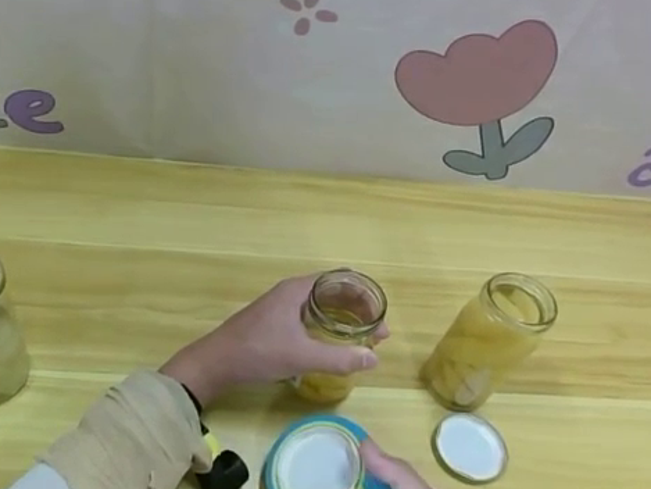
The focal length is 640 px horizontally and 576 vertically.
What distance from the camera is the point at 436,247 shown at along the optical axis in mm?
669

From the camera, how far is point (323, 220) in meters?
0.661

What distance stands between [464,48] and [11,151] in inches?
18.49

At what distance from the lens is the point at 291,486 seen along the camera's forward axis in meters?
0.452

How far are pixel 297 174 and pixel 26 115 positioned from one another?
28.9 cm

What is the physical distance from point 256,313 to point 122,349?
0.422ft

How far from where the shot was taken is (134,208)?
626 mm

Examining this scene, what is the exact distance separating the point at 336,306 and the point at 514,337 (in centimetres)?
12.5

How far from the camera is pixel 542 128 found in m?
0.687

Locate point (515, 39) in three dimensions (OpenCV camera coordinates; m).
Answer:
(0.170, -0.203, 0.574)

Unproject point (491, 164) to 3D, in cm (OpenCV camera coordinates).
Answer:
(18.2, -9.9, 72.7)

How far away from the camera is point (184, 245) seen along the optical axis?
609mm

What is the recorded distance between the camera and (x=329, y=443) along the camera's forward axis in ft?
1.513

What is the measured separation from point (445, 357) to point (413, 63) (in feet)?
0.934

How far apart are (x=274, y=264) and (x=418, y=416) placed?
0.191m

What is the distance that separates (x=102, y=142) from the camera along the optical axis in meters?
0.647

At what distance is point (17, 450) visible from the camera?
44.7 cm

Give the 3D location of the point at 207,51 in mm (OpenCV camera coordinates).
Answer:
(-104, -189, 546)
